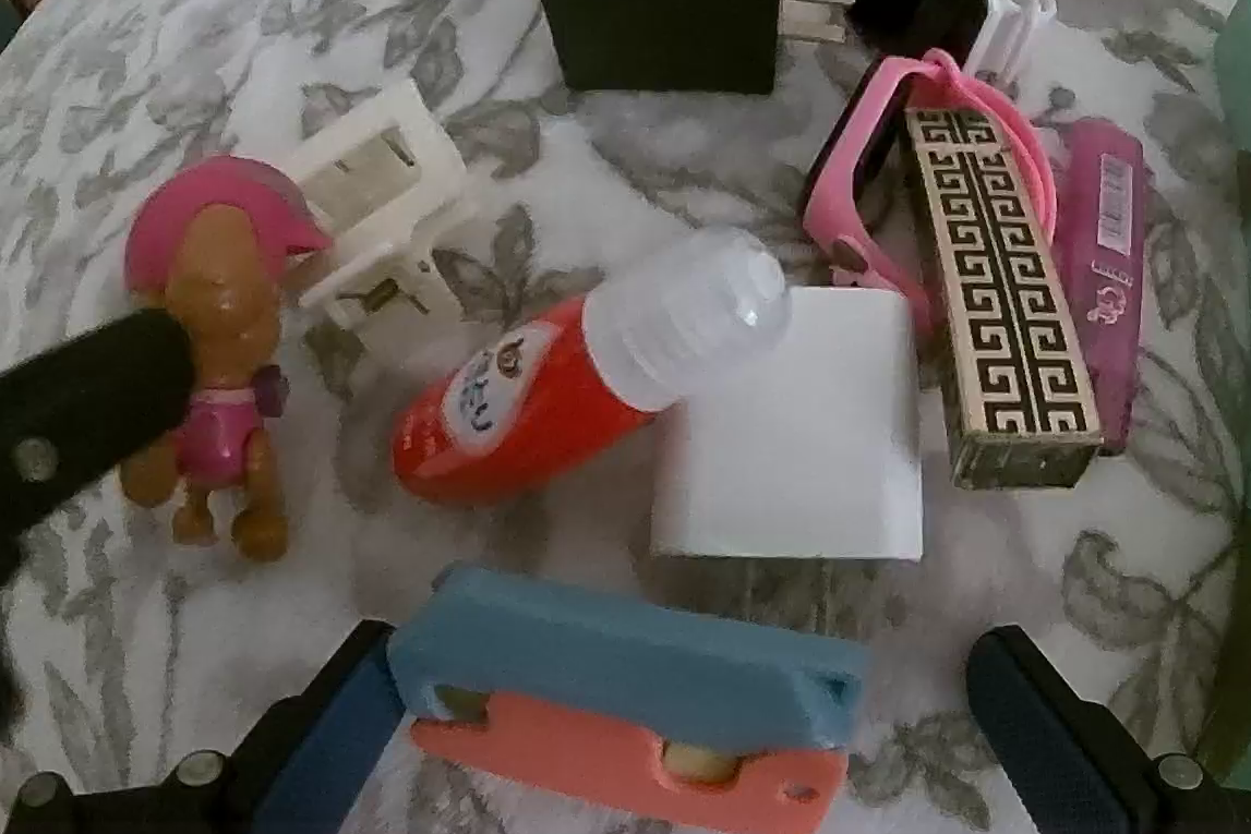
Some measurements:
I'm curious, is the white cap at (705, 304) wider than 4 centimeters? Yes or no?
No
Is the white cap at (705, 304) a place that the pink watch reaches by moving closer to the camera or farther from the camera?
Closer
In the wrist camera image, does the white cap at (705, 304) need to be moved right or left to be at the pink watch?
Right
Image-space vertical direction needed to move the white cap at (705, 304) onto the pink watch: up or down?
Up
